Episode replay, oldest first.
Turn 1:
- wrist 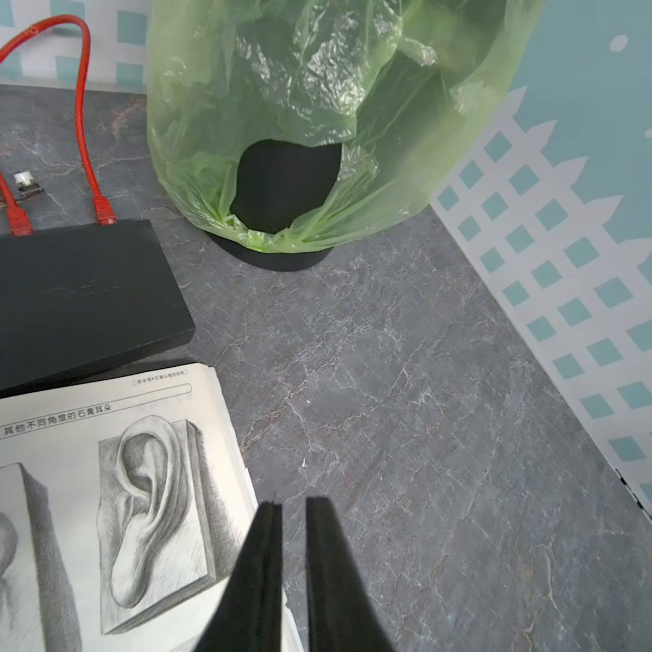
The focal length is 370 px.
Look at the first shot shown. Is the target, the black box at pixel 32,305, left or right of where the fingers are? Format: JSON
{"estimate": "left"}

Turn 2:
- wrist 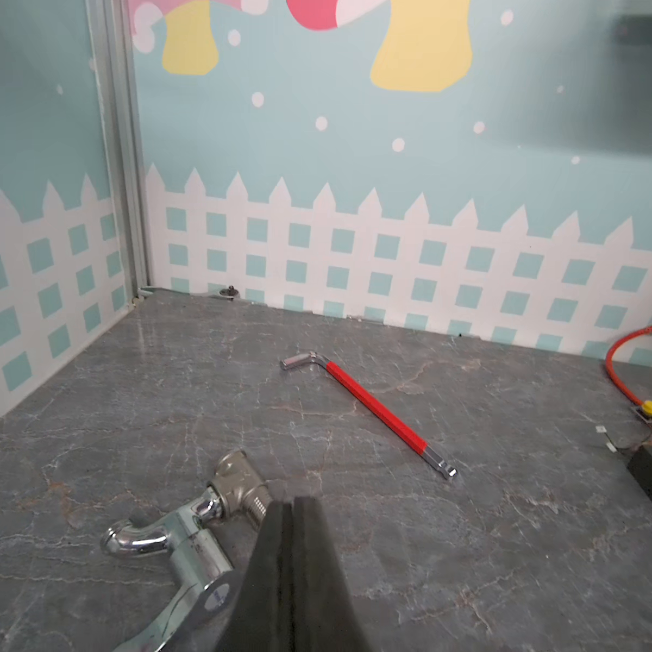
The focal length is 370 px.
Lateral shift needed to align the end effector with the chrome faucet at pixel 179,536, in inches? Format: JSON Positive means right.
{"right_in": -2.5}

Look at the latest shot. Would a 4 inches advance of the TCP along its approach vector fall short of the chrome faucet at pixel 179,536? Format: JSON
{"estimate": false}

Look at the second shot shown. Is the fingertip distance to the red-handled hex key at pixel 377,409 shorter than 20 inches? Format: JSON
{"estimate": true}

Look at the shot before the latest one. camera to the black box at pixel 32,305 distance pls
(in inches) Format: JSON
{"estimate_in": 9.3}

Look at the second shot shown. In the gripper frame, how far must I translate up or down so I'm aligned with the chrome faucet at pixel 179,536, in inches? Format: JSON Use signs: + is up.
{"up_in": -4.4}

